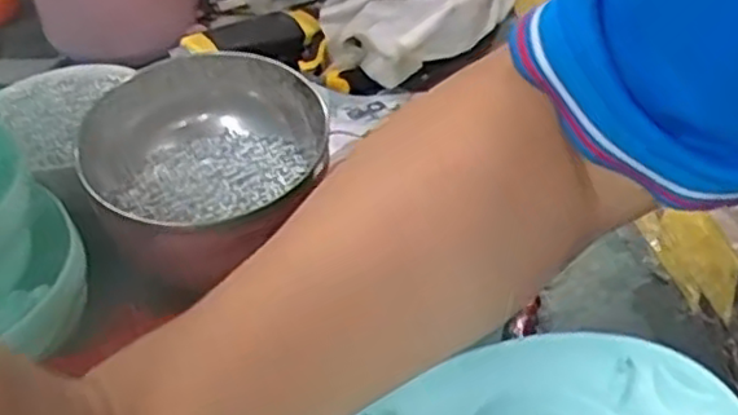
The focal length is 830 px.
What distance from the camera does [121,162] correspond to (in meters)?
0.434

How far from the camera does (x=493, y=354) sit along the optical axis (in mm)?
300

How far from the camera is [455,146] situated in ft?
0.877

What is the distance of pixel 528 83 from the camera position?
0.923 feet

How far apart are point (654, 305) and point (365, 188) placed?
27.4 cm

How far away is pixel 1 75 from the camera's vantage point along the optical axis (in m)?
0.617

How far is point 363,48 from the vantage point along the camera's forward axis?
0.570 m

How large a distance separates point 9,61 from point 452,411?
18.99 inches

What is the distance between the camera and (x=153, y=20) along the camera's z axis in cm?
59.5

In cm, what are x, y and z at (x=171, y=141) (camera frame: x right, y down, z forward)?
(-10.6, -3.5, 44.7)

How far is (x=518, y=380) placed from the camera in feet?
1.003

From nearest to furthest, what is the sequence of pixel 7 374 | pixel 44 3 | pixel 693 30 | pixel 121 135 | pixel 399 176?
pixel 7 374
pixel 693 30
pixel 399 176
pixel 121 135
pixel 44 3

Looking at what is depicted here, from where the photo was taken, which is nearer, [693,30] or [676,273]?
[693,30]

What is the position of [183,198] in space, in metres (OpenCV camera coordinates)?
(-0.093, -0.005, 0.419)

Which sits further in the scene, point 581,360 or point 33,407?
point 581,360

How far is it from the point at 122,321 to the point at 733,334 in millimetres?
297

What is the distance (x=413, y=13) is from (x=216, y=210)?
0.853 ft

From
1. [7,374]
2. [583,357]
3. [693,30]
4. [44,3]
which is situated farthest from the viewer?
[44,3]

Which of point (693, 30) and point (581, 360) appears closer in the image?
point (693, 30)

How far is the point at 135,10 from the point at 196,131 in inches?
6.82

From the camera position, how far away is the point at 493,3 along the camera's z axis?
642 millimetres

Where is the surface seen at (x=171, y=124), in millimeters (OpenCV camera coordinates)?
(-104, -44, 440)

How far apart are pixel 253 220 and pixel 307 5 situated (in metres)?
0.292
